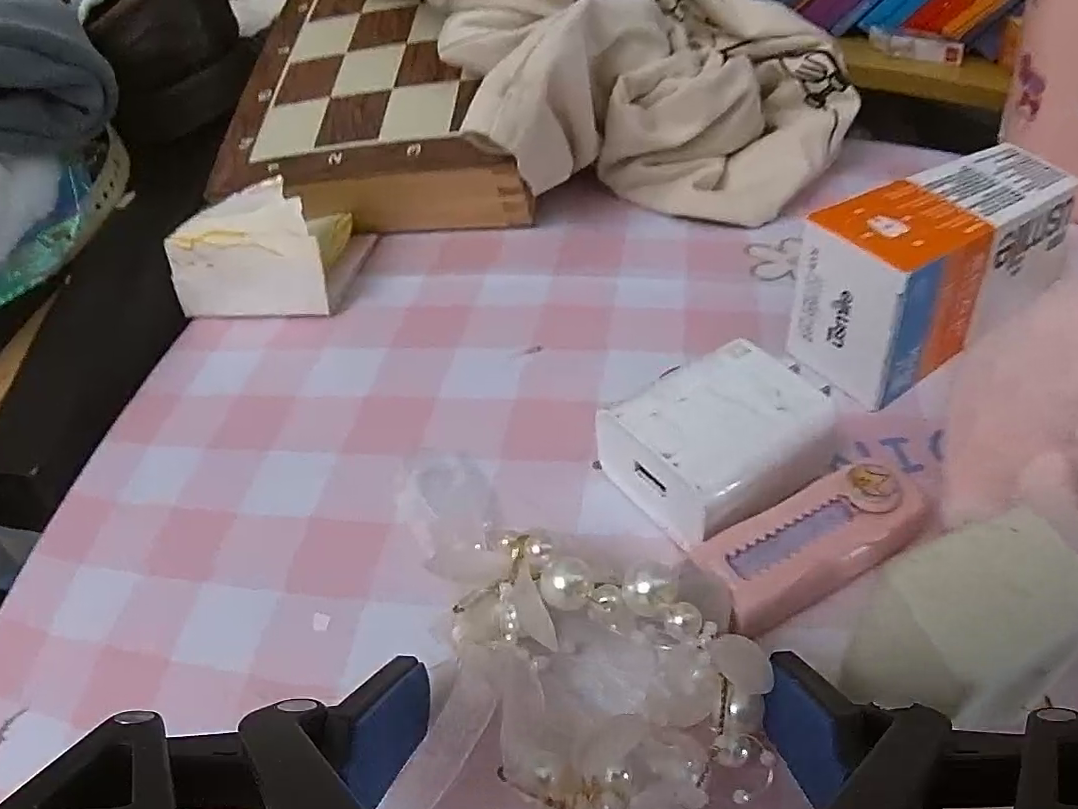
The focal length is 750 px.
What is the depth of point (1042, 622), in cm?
11.7
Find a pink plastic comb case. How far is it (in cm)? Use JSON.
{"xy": [786, 558], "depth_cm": 17.5}
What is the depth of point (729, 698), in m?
0.137
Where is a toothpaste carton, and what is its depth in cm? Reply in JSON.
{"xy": [908, 269], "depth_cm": 19.1}
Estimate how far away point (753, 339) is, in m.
0.255
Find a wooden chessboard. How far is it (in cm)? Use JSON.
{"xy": [353, 107], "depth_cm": 28.6}
